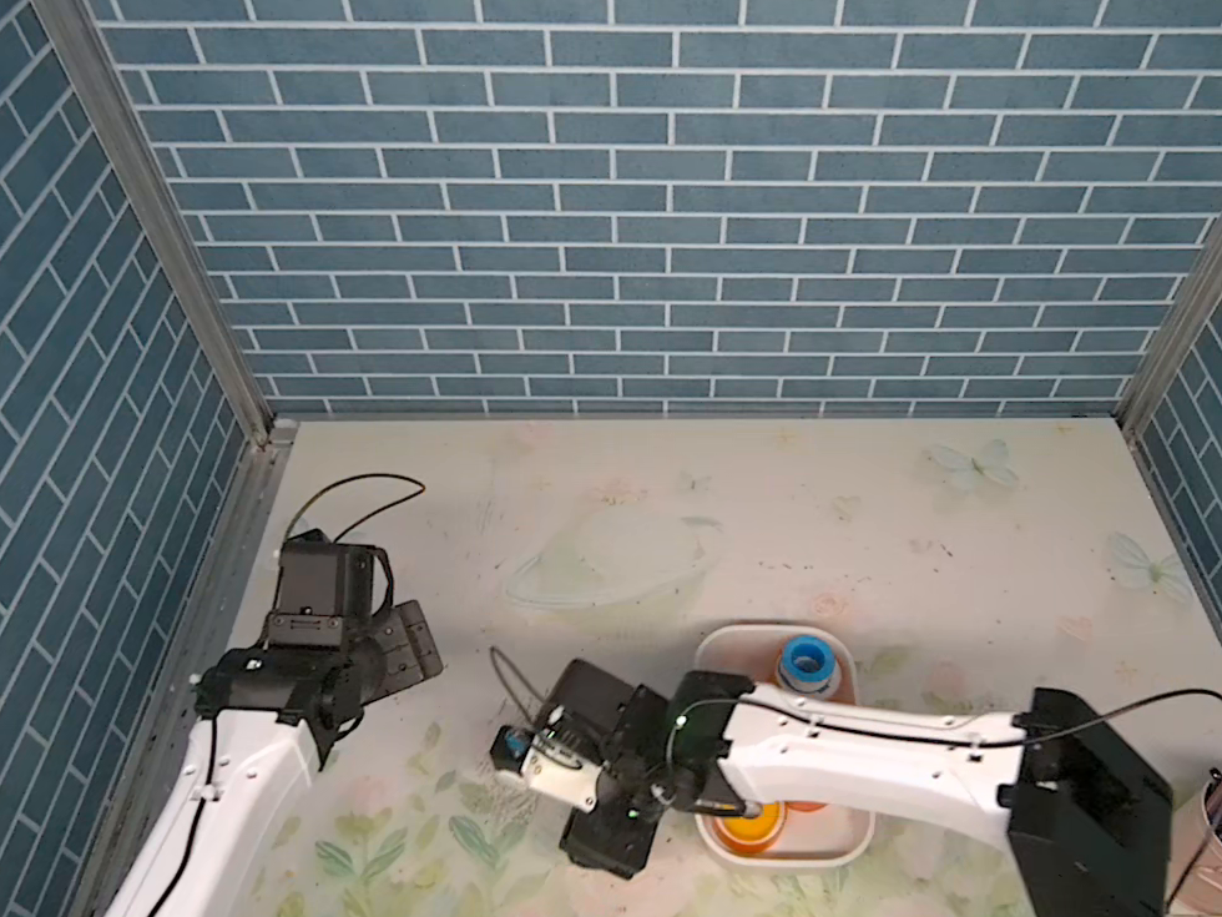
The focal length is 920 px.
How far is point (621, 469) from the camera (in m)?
1.181
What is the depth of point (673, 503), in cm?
114.5
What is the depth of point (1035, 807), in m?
0.465
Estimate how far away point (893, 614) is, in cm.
105.5
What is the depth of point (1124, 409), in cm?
126.1
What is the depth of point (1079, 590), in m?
1.075
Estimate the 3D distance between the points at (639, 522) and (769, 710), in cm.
57.9
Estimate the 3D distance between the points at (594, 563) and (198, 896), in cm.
66.6
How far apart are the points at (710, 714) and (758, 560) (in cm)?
50.0
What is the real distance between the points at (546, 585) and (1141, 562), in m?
0.713
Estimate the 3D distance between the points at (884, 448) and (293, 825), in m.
0.827
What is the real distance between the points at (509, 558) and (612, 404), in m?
0.288
